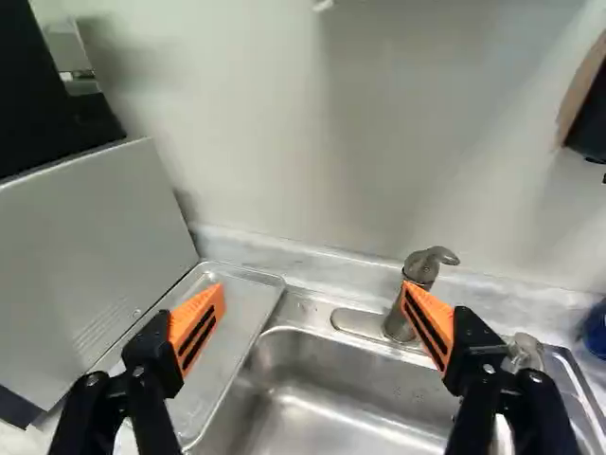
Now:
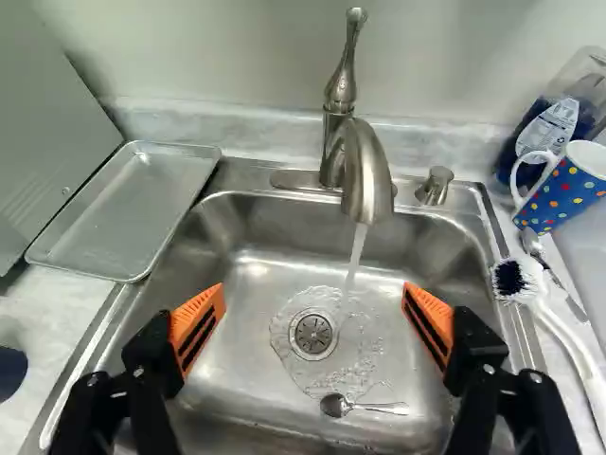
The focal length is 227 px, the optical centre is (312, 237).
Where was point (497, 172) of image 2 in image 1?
[584, 339]
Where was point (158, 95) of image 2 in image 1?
[240, 228]
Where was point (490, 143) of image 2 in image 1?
[573, 310]
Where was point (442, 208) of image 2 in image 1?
hidden
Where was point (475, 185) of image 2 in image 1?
[560, 351]
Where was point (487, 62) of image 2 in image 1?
[563, 240]
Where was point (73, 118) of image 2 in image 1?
[166, 247]
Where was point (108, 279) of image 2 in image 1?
hidden
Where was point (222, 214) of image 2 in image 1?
[276, 348]
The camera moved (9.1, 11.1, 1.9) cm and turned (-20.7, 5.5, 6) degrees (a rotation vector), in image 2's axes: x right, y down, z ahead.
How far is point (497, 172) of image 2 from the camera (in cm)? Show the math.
In image 1: (584, 339)
Lens distortion: too large to triangulate
Depth by eye ≈ 45.2 cm
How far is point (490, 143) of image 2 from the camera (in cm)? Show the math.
In image 1: (573, 310)
Lens distortion: too large to triangulate
Depth by eye ≈ 43.6 cm
